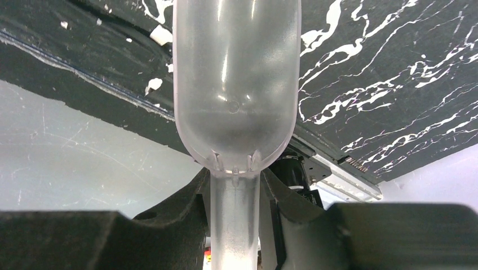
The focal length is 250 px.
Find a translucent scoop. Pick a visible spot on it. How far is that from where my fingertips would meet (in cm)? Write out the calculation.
Where the fingertips would meet: pixel (236, 168), depth ≈ 14.9 cm
Translucent scoop: pixel (236, 50), depth ≈ 11.2 cm
Forward = object depth - fingertip depth = 11.2 - 14.9 = -3.7 cm
Right of the fingertips ≈ 0.1 cm
Down from the fingertips ≈ -5.9 cm
Straight-line distance = sqrt(forward^2 + right^2 + down^2) = sqrt((-3.7)^2 + 0.1^2 + (-5.9)^2) = 7.0 cm
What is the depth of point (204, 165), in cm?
11.7
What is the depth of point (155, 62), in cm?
24.8
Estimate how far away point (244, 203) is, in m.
0.118
